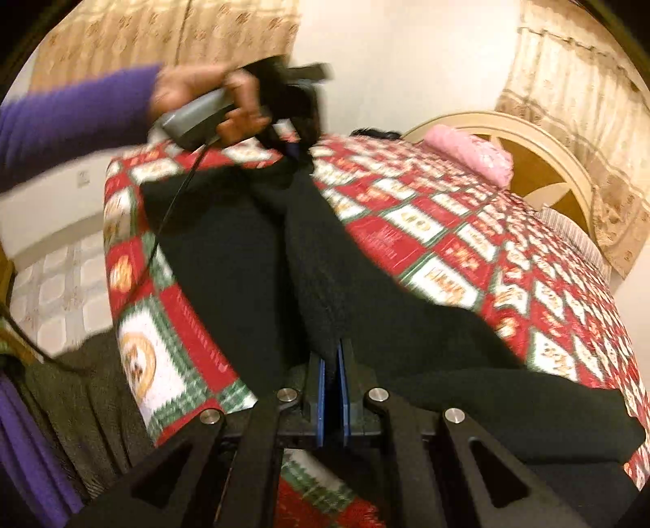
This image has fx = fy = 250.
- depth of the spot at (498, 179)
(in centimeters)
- 107.7 centimeters.
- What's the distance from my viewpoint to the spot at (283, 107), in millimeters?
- 205 millimeters.
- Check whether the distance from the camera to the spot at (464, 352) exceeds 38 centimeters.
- No.
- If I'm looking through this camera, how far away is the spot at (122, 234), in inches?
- 7.9 inches.
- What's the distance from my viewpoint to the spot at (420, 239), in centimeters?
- 32.7 centimeters.
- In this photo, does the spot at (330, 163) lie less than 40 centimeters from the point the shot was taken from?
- No.
